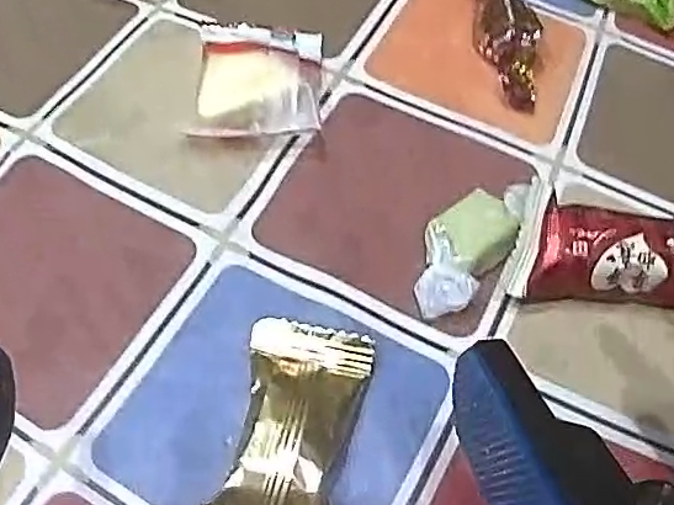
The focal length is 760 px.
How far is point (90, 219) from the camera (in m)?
0.216
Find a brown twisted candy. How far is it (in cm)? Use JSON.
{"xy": [508, 44], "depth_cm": 23.7}
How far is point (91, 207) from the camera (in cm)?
21.9
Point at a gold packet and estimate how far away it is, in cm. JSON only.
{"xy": [288, 445], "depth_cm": 16.0}
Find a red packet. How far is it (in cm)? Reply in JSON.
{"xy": [606, 266], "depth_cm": 17.6}
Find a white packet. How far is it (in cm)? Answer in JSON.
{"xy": [255, 94], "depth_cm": 23.2}
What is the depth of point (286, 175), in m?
0.223
